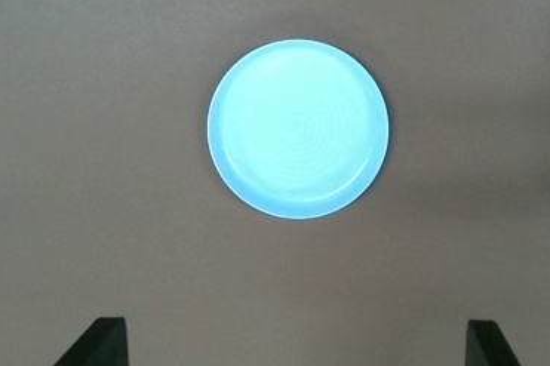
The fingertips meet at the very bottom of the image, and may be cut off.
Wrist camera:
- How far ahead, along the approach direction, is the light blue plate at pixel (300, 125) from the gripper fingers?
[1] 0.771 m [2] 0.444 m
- 2
